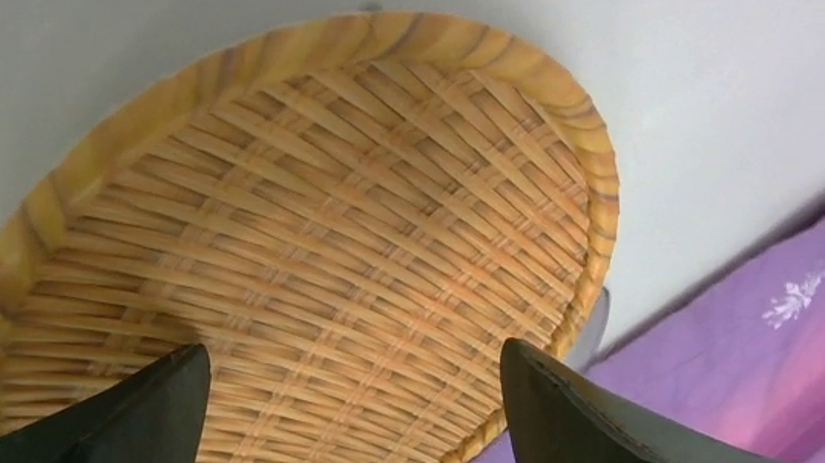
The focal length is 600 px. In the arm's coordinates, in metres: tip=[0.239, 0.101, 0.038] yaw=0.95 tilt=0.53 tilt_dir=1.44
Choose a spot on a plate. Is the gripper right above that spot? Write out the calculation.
Plate: pixel (307, 247)
Spot straight below the gripper: (326, 322)
Offset right in the image ≈ -0.004 m
Offset up in the image ≈ 0.025 m
Image right, in the arm's axes = (cos(yaw), sin(yaw)) = (cos(0.95), sin(0.95)) = (0.582, 0.813)
Image up, in the arm's axes = (-sin(yaw), cos(yaw)) = (-0.813, 0.582)
Move = offset right × image right + offset up × image up = -0.004 × (0.582, 0.813) + 0.025 × (-0.813, 0.582) = (-0.023, 0.011) m
New position = tip + move = (0.239, 0.101) + (-0.023, 0.011) = (0.216, 0.112) m
Length of the move = √((-0.023)² + 0.011²) = 0.025 m
Lined up (within 0.02 m)? 0.025 ≥ 0.02, so no
